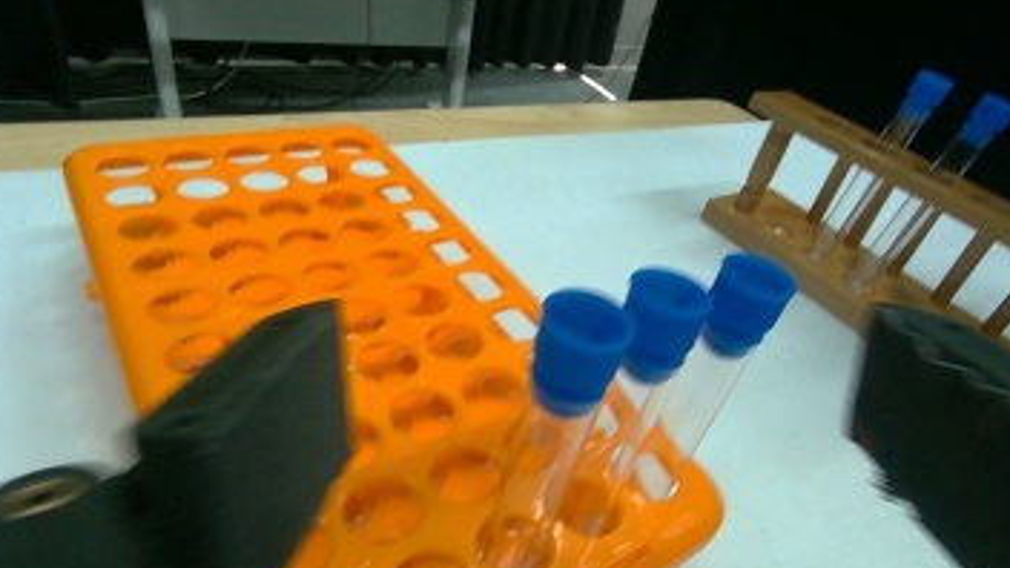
width check, the blue screw cap @ x=756, y=288 vs 2.9 centimetres: is it wider
Answer:
No
the depth at the blue screw cap @ x=756, y=288 (cm)? Answer in a sentence.
Answer:
Judging by eye, the blue screw cap @ x=756, y=288 is 12.7 centimetres from the camera.
Sanity check: how long is the blue screw cap @ x=756, y=288 really (cm)? Answer in a sentence.
Answer:
End to end, the blue screw cap @ x=756, y=288 spans about 2.2 centimetres.
From this vantage point, how far off is the orange rack @ x=248, y=225 (cm)? Answer in a sentence.
Answer:
The z-distance from the camera to the orange rack @ x=248, y=225 is 22.2 centimetres.
What's the depth to the wooden rack @ x=756, y=216 (cm)? Answer in a sentence.
Answer:
Measured from the camera, the wooden rack @ x=756, y=216 is 39.4 centimetres away.
What is the distance between the wooden rack @ x=756, y=216 and the blue screw cap @ x=756, y=288, measured point to point (cm)? Answer in a sentence.
Answer:
A straight line from the wooden rack @ x=756, y=216 to the blue screw cap @ x=756, y=288 would be 28.8 centimetres long.
